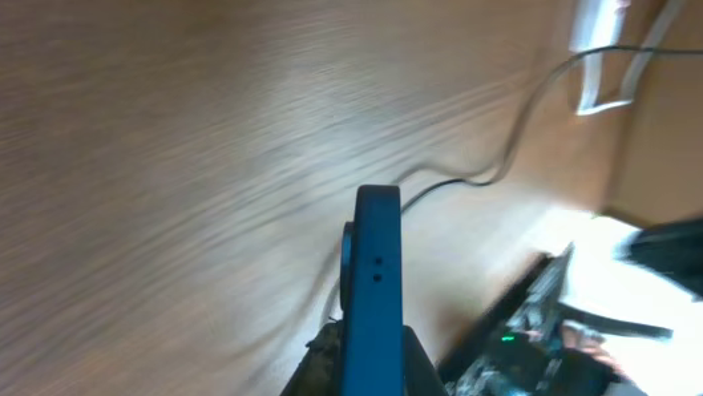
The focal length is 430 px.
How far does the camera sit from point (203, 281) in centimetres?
23.5

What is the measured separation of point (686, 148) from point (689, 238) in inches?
28.42

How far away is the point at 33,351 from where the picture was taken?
0.614 feet

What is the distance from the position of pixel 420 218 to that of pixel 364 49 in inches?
6.42

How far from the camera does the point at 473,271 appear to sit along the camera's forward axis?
49.3cm

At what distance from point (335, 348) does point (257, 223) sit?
0.17 meters

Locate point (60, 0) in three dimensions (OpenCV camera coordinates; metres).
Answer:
(-0.099, -0.068, 0.152)

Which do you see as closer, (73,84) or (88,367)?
(73,84)

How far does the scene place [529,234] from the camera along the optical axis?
59.4 cm

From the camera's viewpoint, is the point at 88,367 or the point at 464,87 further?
the point at 464,87

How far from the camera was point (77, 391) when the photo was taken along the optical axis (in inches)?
8.14

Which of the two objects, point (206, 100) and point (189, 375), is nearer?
point (206, 100)

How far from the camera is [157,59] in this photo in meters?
0.18

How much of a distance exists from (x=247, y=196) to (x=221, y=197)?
0.052 feet

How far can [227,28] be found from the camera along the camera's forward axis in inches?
7.67

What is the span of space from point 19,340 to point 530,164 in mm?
486

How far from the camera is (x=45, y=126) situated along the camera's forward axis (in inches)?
6.38

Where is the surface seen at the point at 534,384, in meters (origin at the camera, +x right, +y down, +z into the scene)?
(0.223, 0.228, 0.512)

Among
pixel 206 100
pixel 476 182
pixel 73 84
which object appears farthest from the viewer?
pixel 476 182

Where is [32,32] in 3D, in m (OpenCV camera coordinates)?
(-0.107, -0.056, 0.150)

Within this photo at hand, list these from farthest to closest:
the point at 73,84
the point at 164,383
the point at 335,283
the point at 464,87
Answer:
the point at 464,87, the point at 335,283, the point at 164,383, the point at 73,84

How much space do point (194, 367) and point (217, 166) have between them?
0.12 meters

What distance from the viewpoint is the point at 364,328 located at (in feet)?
0.26
